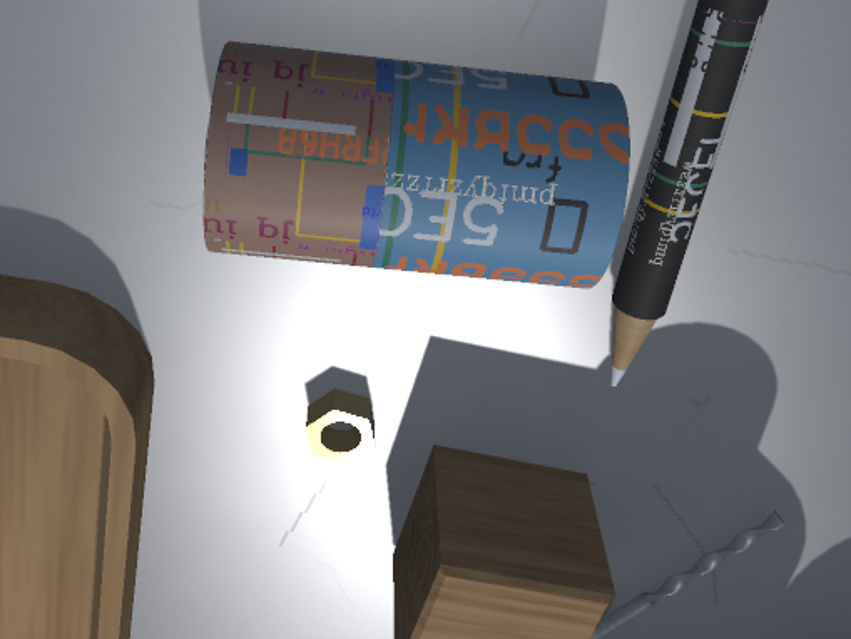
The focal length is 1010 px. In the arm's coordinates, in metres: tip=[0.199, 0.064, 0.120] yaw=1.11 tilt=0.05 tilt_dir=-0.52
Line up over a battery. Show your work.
Battery: pixel (413, 166)
Going straight down, the gripper lands at: (395, 247)
Error right in the picture ≈ 0.003 m
Error up in the picture ≈ 0.014 m
Picture right, in the arm's axes = (cos(yaw), sin(yaw)) = (cos(1.11), sin(1.11)) = (0.445, 0.896)
Picture up, in the arm's axes = (-sin(yaw), cos(yaw)) = (-0.896, 0.445)
Move = error right × picture right + error up × picture up = 0.003 × (0.445, 0.896) + 0.014 × (-0.896, 0.445) = (-0.011, 0.009) m
Goal = tip + move = (0.199, 0.064) + (-0.011, 0.009) = (0.188, 0.073) m
Distance to move = √((-0.011)² + 0.009²) = 0.014 m
Lined up before the move (within 0.02 m)? 0.014 < 0.02, so yes
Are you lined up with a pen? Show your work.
Pen: pixel (709, 79)
Going straight down, the gripper lands at: (395, 247)
Error right in the picture ≈ 0.050 m
Error up in the picture ≈ 0.017 m
Picture right, in the arm's axes = (cos(yaw), sin(yaw)) = (cos(1.11), sin(1.11)) = (0.445, 0.896)
Picture up, in the arm's axes = (-sin(yaw), cos(yaw)) = (-0.896, 0.445)
Move = error right × picture right + error up × picture up = 0.050 × (0.445, 0.896) + 0.017 × (-0.896, 0.445) = (0.007, 0.052) m
Goal = tip + move = (0.199, 0.064) + (0.007, 0.052) = (0.206, 0.116) m
Distance to move = √(0.007² + 0.052²) = 0.052 m
Lined up (within 0.02 m)? 0.052 ≥ 0.02, so no
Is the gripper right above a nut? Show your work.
Nut: pixel (340, 440)
Going straight down, the gripper lands at: (395, 247)
Error right in the picture ≈ -0.013 m
Error up in the picture ≈ -0.064 m
Picture right, in the arm's axes = (cos(yaw), sin(yaw)) = (cos(1.11), sin(1.11)) = (0.445, 0.896)
Picture up, in the arm's axes = (-sin(yaw), cos(yaw)) = (-0.896, 0.445)
Move = error right × picture right + error up × picture up = -0.013 × (0.445, 0.896) + (-0.064) × (-0.896, 0.445) = (0.052, -0.040) m
Goal = tip + move = (0.199, 0.064) + (0.052, -0.040) = (0.251, 0.024) m
Distance to move = √(0.052² + (-0.040)²) = 0.066 m
Lined up (within 0.02 m)? 0.066 ≥ 0.02, so no
